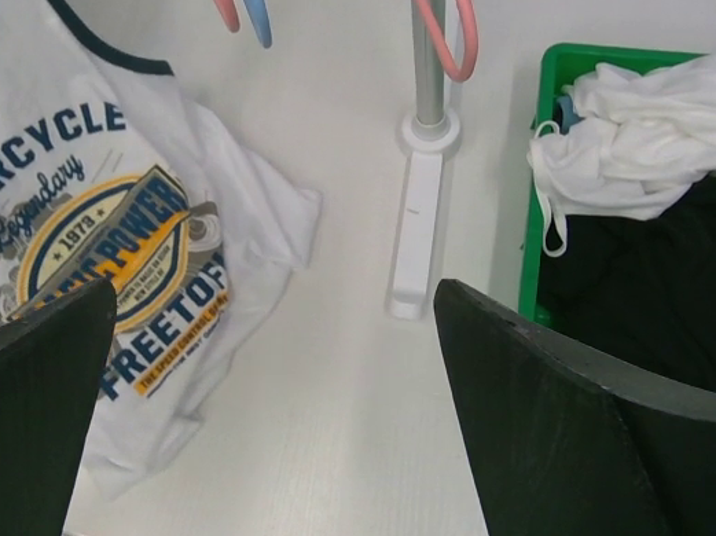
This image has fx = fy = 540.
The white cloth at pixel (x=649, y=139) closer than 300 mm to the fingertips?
no
